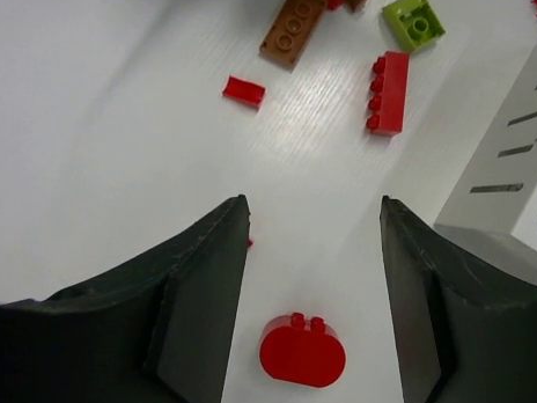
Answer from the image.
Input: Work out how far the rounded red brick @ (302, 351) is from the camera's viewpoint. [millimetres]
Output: 327 millimetres
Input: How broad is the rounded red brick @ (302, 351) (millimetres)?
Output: 63 millimetres
